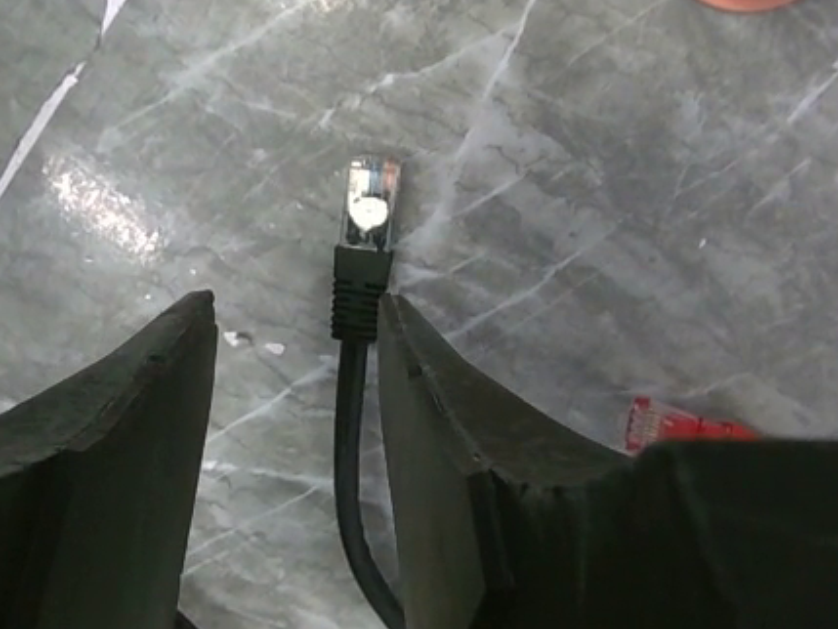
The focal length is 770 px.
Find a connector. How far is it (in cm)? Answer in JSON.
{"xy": [364, 252], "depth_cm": 17.5}
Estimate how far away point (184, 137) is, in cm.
18.4
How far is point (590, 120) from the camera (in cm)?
17.3
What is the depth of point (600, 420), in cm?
18.6
